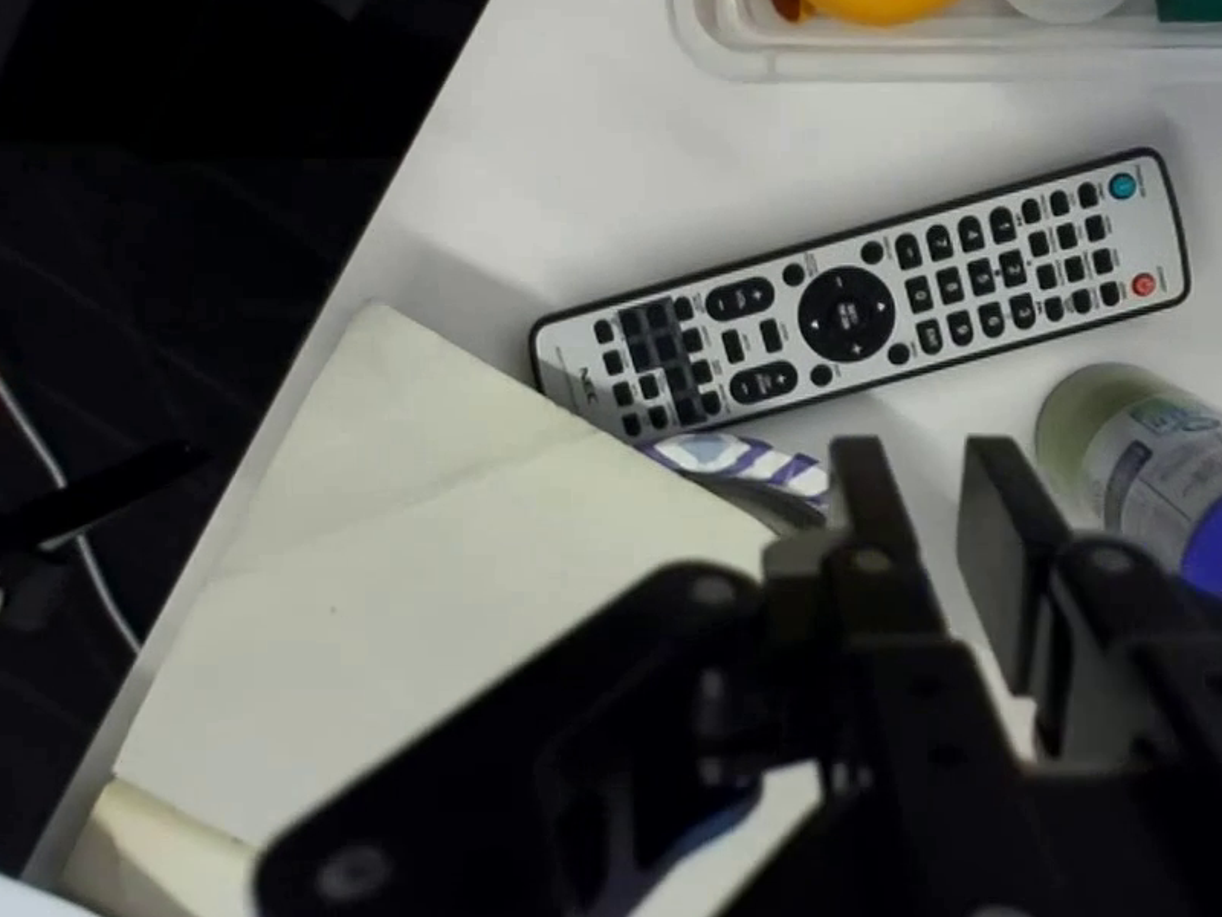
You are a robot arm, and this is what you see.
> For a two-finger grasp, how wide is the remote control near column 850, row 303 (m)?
0.050 meters
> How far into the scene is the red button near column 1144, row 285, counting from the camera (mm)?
360 millimeters
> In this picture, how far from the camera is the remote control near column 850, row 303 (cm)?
36.2 centimeters
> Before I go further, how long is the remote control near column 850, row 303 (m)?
0.209 meters
